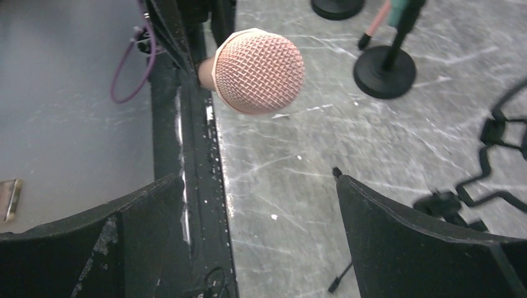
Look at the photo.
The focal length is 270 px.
(1) How far is the microphone at column 253, row 72 laterally from where the fingertips are? Answer in a sentence.
Solution: For the fingers to line up with the microphone at column 253, row 72, the hand should shift 0.002 meters left.
(2) If the hand keeps moving straight where it points, how far until the fingertips are level with the microphone at column 253, row 72? Answer in a sentence.
Solution: For the fingertips to be even with the microphone at column 253, row 72, the arm must advance 0.034 meters.
